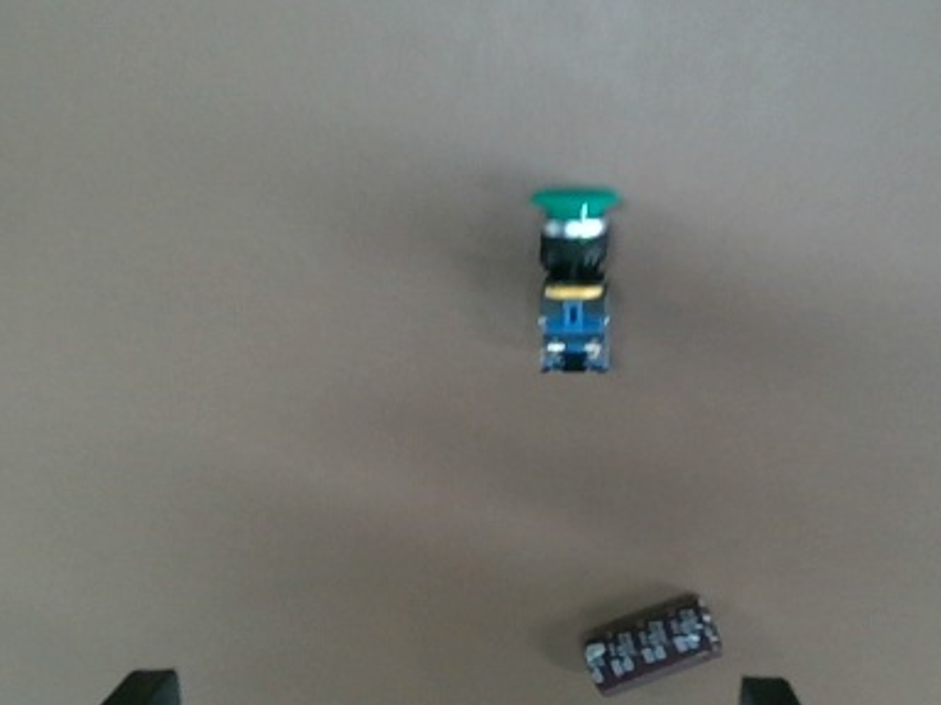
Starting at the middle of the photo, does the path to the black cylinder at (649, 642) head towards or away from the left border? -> away from
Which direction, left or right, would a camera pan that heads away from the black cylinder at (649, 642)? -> left
